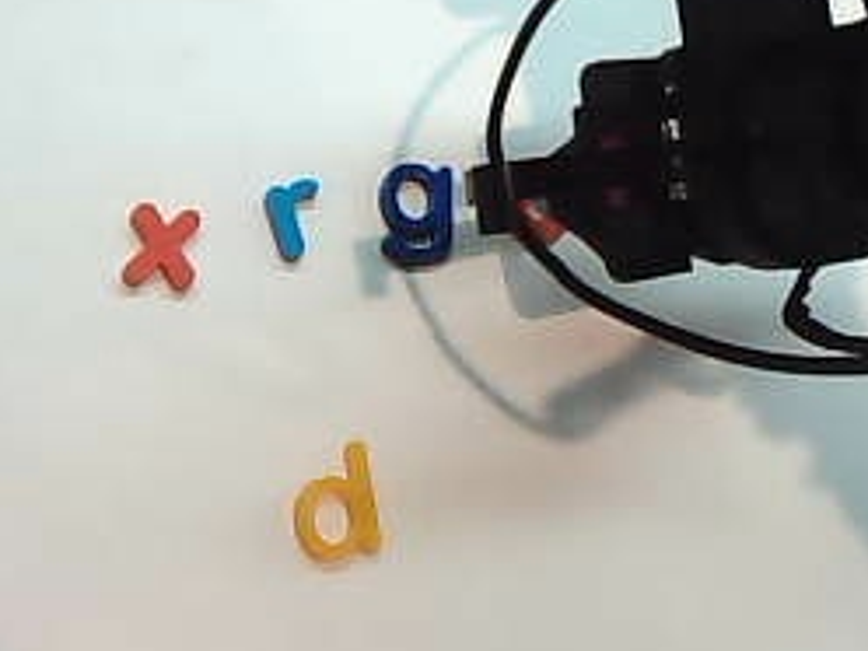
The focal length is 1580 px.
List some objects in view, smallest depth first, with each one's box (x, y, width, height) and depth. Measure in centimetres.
- yellow letter d: [294, 441, 91, 123]; 45.5 cm
- red letter x: [122, 203, 78, 91]; 46.3 cm

